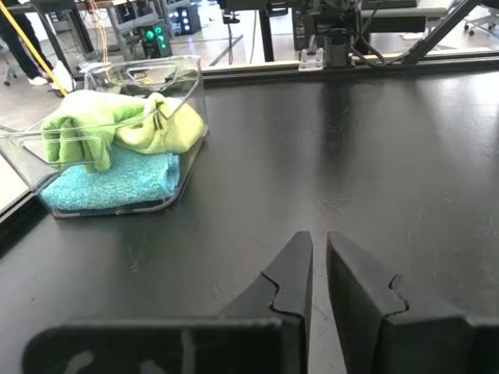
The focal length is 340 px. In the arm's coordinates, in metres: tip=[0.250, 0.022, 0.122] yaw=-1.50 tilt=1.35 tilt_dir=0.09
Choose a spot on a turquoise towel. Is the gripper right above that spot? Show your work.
Turquoise towel: pixel (141, 180)
Going straight down, the gripper lands: below the image
Offset right in the image: about -0.182 m
Offset up in the image: about 0.236 m
Image right, in the arm's axes = (cos(yaw), sin(yaw)) = (cos(-1.50), sin(-1.50)) = (0.071, -0.997)
Image up, in the arm's axes = (-sin(yaw), cos(yaw)) = (0.997, 0.071)
Move = offset right * image right + offset up * image up = -0.182 * (0.071, -0.997) + 0.236 * (0.997, 0.071) = (0.222, 0.198) m
Goal = tip + move = (0.250, 0.022) + (0.222, 0.198) = (0.472, 0.220) m
Distance to move = sqrt(0.222^2 + 0.198^2) = 0.297 m
Lined up (within 0.02 m)? 0.297 >= 0.02, so no
